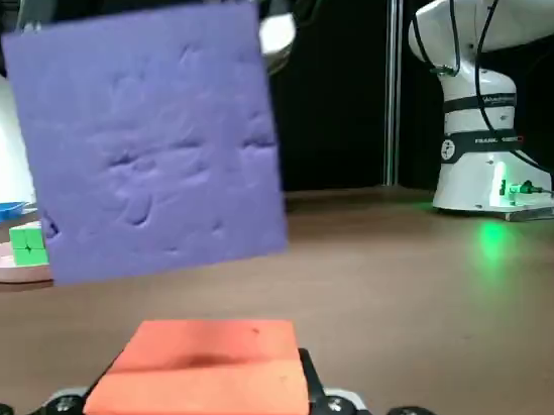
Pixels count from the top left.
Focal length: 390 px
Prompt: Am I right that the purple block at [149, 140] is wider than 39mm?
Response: Yep

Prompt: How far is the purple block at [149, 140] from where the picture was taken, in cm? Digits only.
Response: 8.7

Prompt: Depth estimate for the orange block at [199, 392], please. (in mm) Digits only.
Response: 109

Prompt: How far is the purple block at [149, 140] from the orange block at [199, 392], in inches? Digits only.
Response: 2.7

